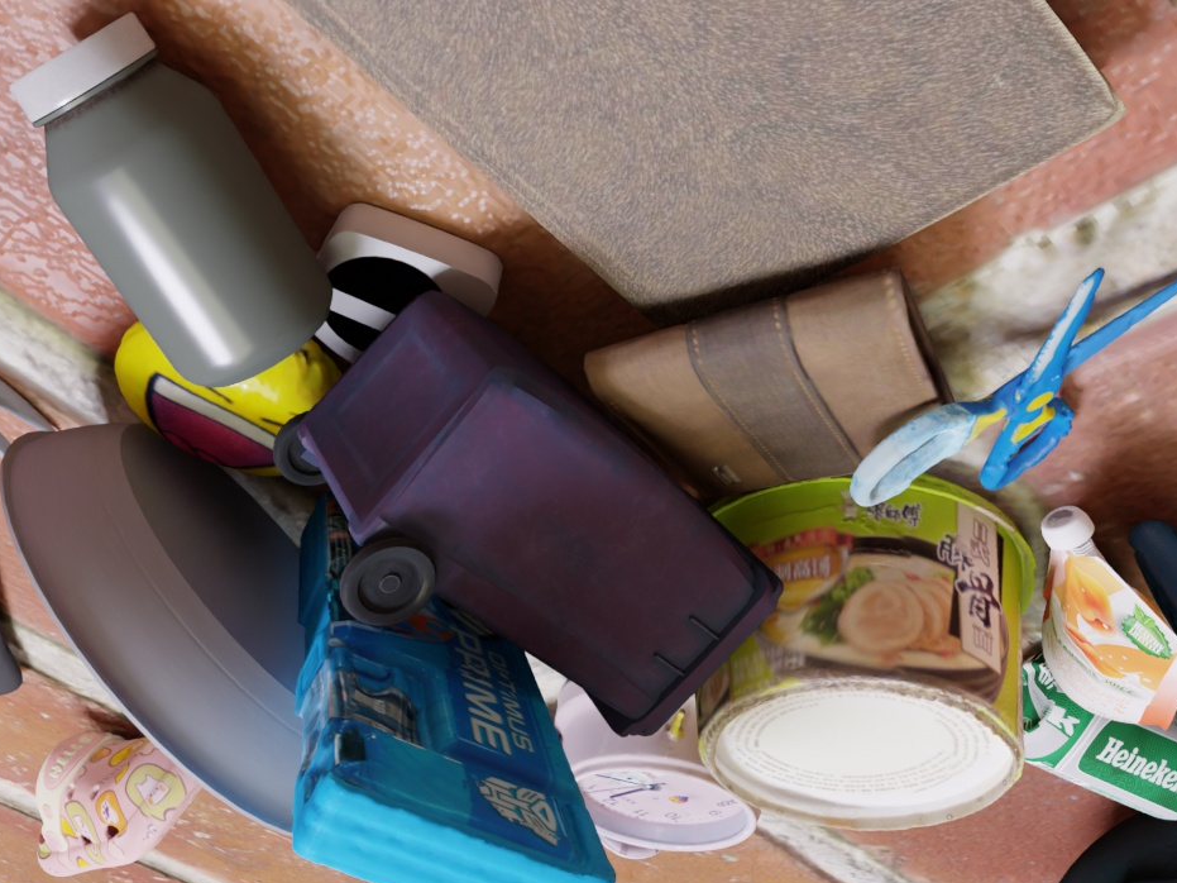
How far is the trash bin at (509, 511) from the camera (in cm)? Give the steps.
Edges: (354, 366), (705, 682)
True span ≈ 16.7 cm
Span in the image = √((705 − 354)² + (682 − 366)²) = 472 px
Focal length ≈ 1160 px
Distance = focal length × true span ÷ span in the image = 1160 × 16.7 ÷ 472 = 41.0 cm
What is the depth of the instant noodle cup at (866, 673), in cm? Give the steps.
Edges: (842, 478), (842, 827)
True span ≈ 14.1 cm
Span in the image = 827 − 478 = 349 px
Distance = focal length × true span ÷ span in the image = 1160 × 14.1 ÷ 349 = 46.9 cm
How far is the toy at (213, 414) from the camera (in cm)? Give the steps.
Edges: (114, 354), (341, 376)
True span ≈ 8.9 cm
Span in the image = √((341 − 114)² + (376 − 354)²) = 228 px
Distance = focal length × true span ÷ span in the image = 1160 × 8.9 ÷ 228 = 45.3 cm
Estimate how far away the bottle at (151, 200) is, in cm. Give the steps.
Edges: (75, 44), (278, 363)
True span ≈ 11.9 cm
Span in the image = √((278 − 75)² + (363 − 44)²) = 378 px
Distance = focal length × true span ÷ span in the image = 1160 × 11.9 ÷ 378 = 36.5 cm
